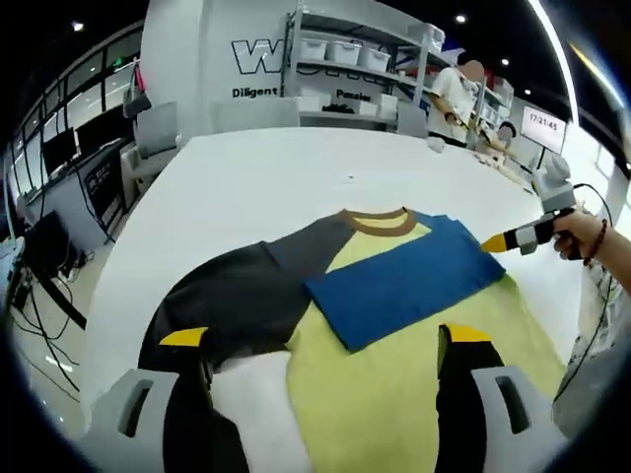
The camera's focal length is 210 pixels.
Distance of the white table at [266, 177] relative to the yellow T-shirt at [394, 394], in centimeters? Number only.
42.8

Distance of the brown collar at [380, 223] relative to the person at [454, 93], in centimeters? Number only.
153.6

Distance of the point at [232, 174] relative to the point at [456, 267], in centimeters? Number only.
47.0

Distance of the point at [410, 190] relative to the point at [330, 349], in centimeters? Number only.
39.5

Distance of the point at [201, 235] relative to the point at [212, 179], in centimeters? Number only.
19.5

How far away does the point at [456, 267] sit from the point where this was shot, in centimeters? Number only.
25.4

